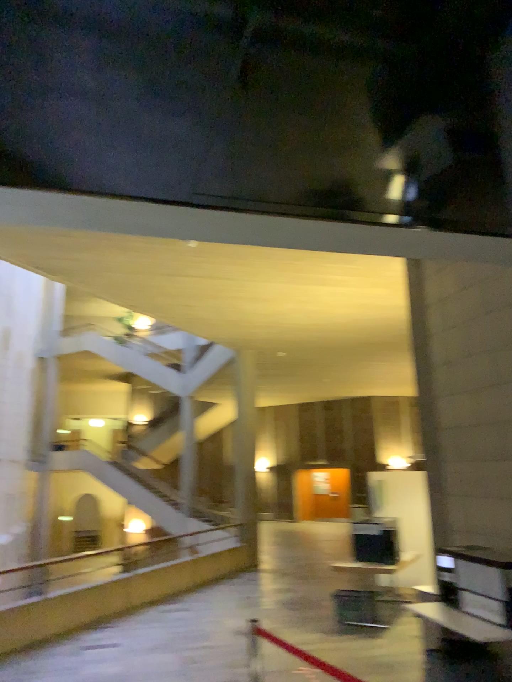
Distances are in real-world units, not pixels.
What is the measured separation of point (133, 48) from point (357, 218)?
1244 mm

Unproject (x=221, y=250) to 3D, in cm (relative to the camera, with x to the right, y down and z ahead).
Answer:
(-15, -38, 259)

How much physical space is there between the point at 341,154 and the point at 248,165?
1.07ft

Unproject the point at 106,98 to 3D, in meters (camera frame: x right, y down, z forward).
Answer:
(-0.41, -0.64, 1.55)

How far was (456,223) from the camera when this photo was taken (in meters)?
2.46

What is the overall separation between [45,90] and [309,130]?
0.76 meters

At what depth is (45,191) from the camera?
6.83ft

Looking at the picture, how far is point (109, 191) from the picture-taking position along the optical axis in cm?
208

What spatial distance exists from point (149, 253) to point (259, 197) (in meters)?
0.64

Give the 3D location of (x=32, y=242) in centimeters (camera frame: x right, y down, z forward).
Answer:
(-97, -40, 247)

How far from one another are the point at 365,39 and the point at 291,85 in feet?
0.78

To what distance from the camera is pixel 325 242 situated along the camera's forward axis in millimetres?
2516

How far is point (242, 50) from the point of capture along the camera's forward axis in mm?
1426

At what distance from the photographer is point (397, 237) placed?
8.25 feet

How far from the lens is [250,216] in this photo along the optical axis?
2.33m

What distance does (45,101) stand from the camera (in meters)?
1.56

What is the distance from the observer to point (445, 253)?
2.55m
